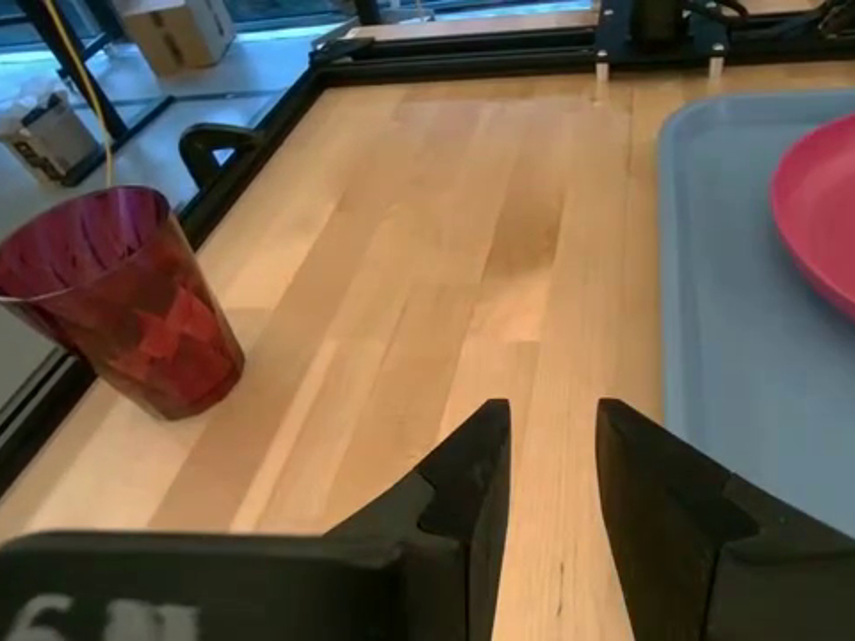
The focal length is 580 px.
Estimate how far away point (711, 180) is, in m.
0.432
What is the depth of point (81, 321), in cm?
27.4
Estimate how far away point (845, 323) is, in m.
0.327
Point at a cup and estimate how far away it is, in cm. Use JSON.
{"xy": [84, 255], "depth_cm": 32.2}
